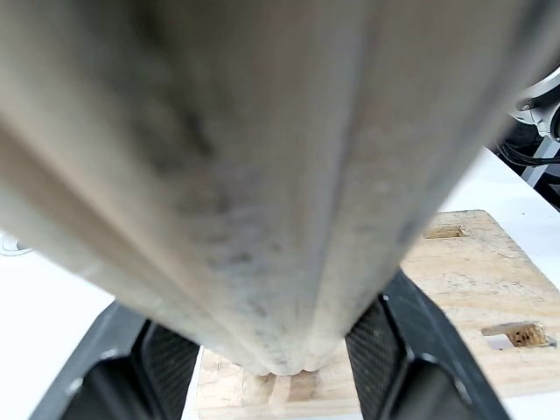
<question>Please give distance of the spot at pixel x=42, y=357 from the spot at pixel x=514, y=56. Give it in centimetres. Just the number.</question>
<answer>27.3</answer>
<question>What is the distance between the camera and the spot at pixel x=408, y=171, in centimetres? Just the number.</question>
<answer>3.4</answer>
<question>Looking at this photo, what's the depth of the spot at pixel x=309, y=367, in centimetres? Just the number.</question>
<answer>9.0</answer>
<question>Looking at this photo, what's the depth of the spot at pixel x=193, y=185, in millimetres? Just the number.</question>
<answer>33</answer>
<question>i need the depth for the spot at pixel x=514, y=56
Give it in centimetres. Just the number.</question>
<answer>2.7</answer>
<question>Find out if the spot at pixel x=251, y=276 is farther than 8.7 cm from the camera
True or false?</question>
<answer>false</answer>
